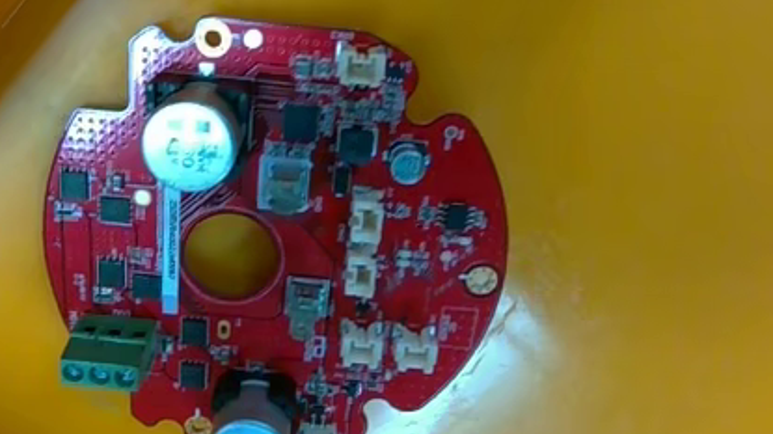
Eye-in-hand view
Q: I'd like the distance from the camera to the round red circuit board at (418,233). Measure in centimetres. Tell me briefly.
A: Measured from the camera, the round red circuit board at (418,233) is 14.0 centimetres away.
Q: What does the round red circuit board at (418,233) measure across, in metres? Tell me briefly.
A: The width across the round red circuit board at (418,233) works out to 0.092 metres.
